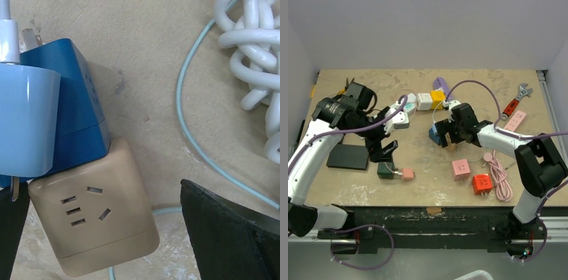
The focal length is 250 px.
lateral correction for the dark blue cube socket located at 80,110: left
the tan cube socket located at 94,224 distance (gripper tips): 1.0 in
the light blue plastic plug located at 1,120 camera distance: 3.7 in
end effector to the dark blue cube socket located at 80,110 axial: 0.4 in
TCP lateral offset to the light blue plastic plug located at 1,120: 1.5 in to the left
